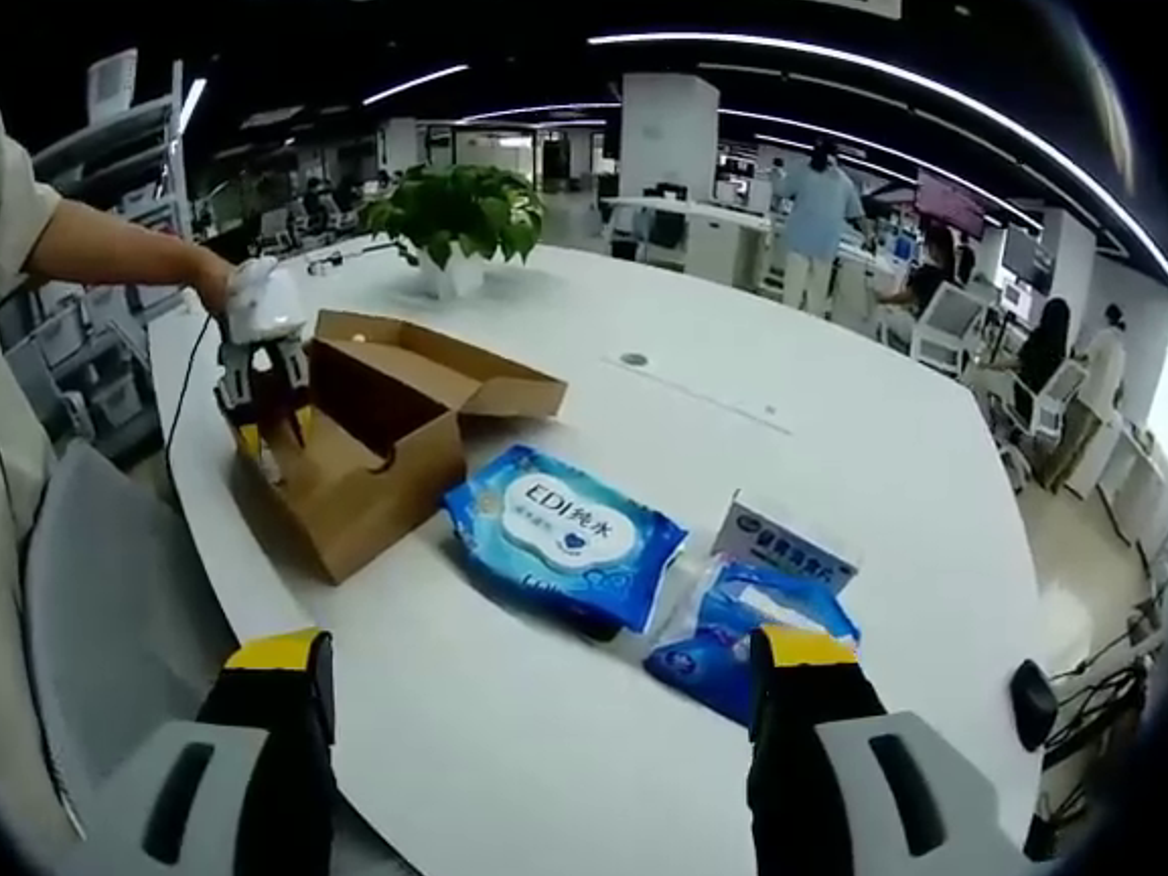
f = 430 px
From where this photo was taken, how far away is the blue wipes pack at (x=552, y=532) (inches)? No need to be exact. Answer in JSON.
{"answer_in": 12}
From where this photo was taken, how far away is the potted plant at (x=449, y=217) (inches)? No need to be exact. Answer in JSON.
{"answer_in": 28}
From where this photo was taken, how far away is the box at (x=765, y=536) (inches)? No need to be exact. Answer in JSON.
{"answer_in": 11}
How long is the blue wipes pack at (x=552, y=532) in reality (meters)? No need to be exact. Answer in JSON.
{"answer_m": 0.17}
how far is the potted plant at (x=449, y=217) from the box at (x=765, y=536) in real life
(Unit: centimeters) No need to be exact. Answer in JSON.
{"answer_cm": 74}
